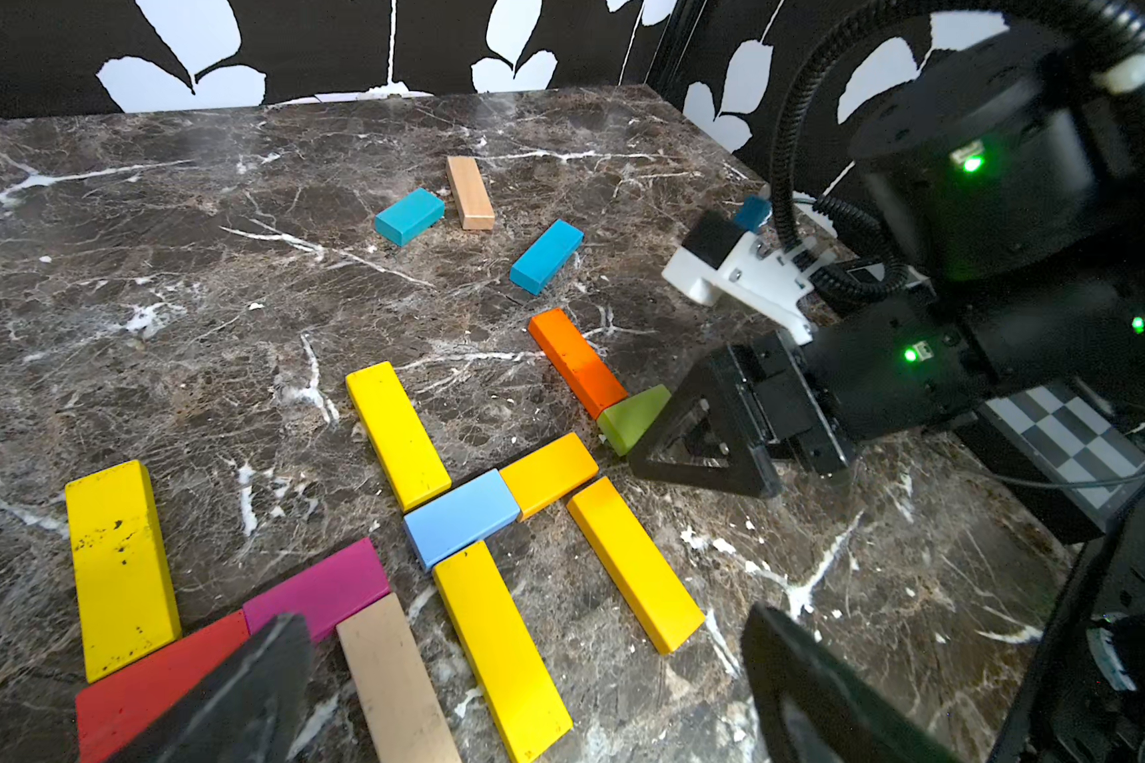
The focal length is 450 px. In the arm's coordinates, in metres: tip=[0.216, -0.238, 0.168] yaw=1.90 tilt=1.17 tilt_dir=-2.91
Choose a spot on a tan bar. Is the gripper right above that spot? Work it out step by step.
Tan bar: pixel (399, 686)
Spot straight below the gripper: (447, 704)
Offset right in the image: about -0.023 m
Offset up in the image: about 0.005 m
Image right, in the arm's axes = (cos(yaw), sin(yaw)) = (cos(1.90), sin(1.90)) = (-0.323, 0.946)
Image up, in the arm's axes = (-sin(yaw), cos(yaw)) = (-0.946, -0.323)
Move = offset right * image right + offset up * image up = -0.023 * (-0.323, 0.946) + 0.005 * (-0.946, -0.323) = (0.003, -0.023) m
New position = tip + move = (0.216, -0.238) + (0.003, -0.023) = (0.219, -0.261) m
Distance to move = sqrt(0.003^2 + (-0.023)^2) = 0.023 m
Lined up (within 0.02 m)? 0.023 >= 0.02, so no
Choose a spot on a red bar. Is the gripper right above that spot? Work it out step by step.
Red bar: pixel (147, 686)
Spot straight below the gripper: (447, 704)
Offset right in the image: about -0.123 m
Offset up in the image: about 0.003 m
Image right, in the arm's axes = (cos(yaw), sin(yaw)) = (cos(1.90), sin(1.90)) = (-0.323, 0.946)
Image up, in the arm's axes = (-sin(yaw), cos(yaw)) = (-0.946, -0.323)
Move = offset right * image right + offset up * image up = -0.123 * (-0.323, 0.946) + 0.003 * (-0.946, -0.323) = (0.037, -0.117) m
New position = tip + move = (0.216, -0.238) + (0.037, -0.117) = (0.253, -0.355) m
Distance to move = sqrt(0.037^2 + (-0.117)^2) = 0.123 m
Lined up (within 0.02 m)? 0.123 >= 0.02, so no
